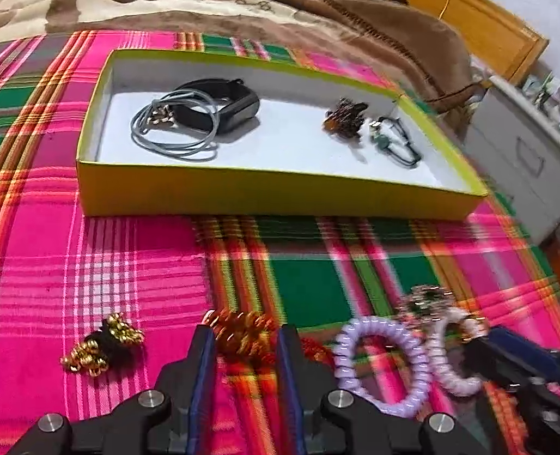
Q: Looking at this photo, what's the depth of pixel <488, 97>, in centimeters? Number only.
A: 75.0
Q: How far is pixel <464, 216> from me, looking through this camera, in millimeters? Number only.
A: 249
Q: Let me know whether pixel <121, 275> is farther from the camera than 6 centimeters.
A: Yes.
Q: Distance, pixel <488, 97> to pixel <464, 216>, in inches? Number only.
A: 29.6
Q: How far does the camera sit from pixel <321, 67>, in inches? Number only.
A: 15.5
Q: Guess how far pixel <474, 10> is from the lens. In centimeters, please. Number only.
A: 97.5
